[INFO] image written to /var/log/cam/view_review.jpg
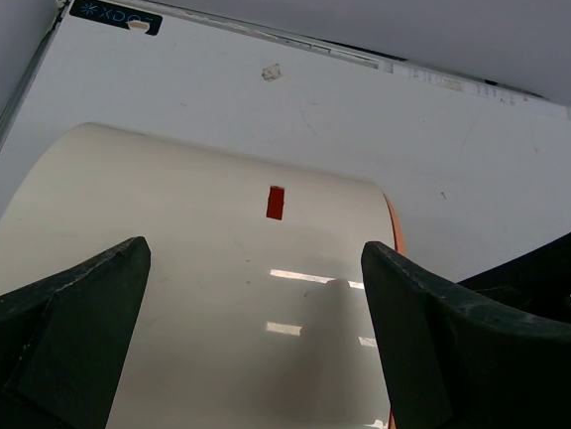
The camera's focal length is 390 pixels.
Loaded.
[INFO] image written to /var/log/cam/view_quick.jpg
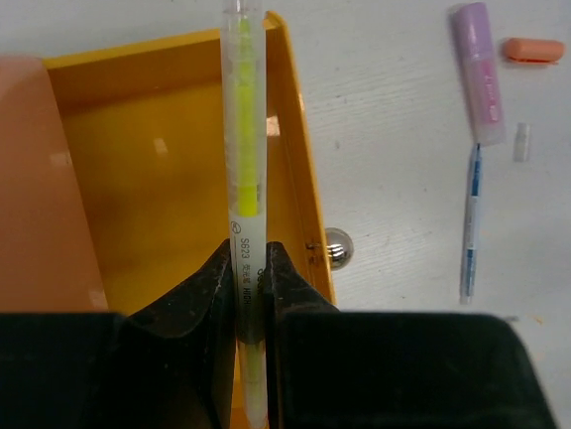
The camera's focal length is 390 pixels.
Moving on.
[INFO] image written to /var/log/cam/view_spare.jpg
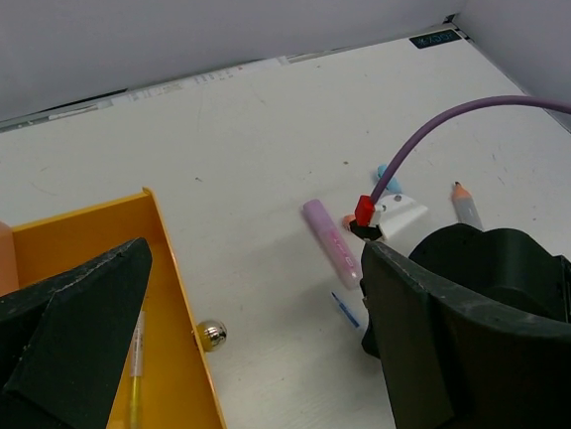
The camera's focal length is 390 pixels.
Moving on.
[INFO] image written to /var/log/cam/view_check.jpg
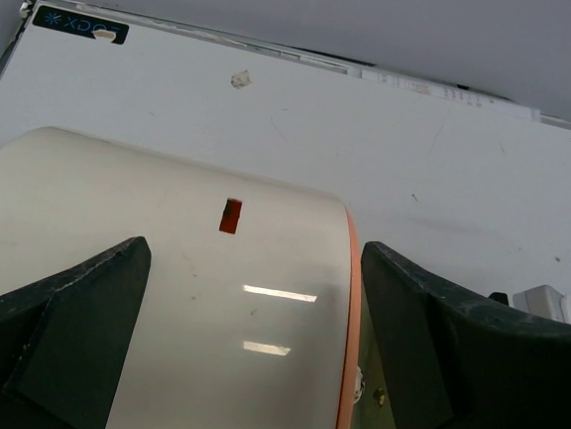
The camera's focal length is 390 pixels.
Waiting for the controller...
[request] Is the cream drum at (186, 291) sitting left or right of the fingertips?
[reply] left
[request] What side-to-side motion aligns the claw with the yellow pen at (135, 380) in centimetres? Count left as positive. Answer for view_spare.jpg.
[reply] 9.4
